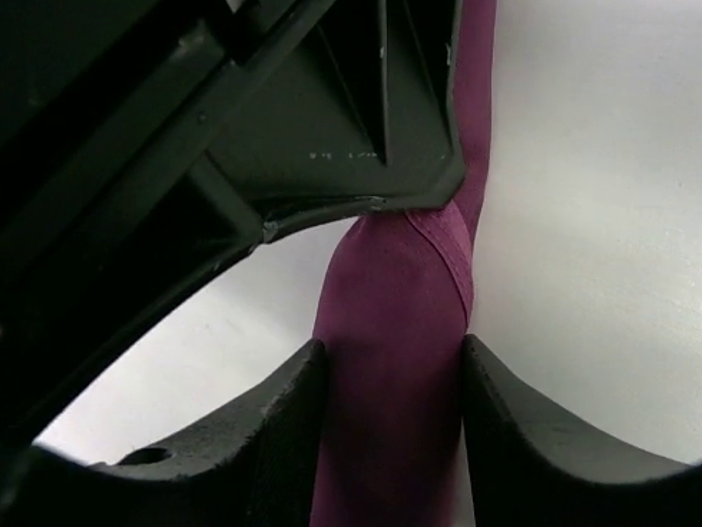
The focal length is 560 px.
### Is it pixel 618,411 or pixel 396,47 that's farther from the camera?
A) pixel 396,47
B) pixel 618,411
B

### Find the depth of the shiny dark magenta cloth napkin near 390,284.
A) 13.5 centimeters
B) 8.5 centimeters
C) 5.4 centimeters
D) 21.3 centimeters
A

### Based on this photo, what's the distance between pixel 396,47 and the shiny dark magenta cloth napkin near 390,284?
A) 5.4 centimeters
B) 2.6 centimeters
A

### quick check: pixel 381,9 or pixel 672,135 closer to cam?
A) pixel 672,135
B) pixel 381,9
B

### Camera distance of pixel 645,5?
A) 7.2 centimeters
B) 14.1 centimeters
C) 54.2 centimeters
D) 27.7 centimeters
B

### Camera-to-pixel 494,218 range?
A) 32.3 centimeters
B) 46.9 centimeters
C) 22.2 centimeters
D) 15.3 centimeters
D

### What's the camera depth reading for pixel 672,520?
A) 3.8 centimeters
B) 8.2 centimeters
A

